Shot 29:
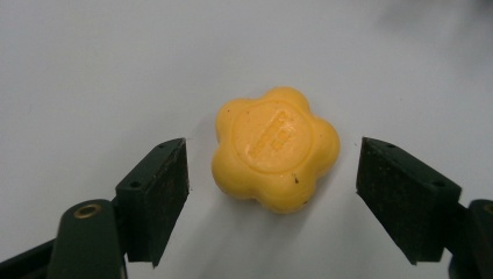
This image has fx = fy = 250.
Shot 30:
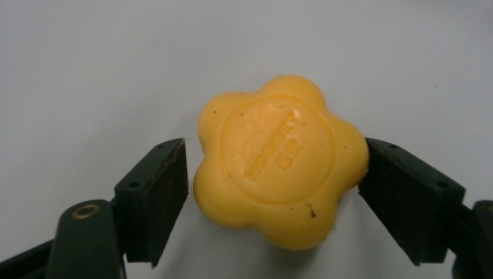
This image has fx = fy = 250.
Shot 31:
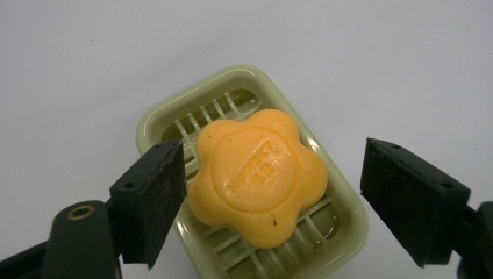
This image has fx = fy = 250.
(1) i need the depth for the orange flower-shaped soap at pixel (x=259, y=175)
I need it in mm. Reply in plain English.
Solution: I'd estimate 108mm.
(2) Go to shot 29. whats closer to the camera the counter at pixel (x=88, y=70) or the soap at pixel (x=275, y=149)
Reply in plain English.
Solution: the soap
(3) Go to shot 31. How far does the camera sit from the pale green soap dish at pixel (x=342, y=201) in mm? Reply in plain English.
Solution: About 126mm from the camera.
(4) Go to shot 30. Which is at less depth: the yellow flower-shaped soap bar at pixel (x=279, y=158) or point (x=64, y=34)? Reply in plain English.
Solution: The yellow flower-shaped soap bar at pixel (x=279, y=158) is in front.
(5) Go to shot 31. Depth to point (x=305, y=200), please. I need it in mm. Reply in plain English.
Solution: Roughly 109mm.
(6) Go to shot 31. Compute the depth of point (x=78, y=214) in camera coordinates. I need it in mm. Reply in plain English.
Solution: Its depth is about 63mm.
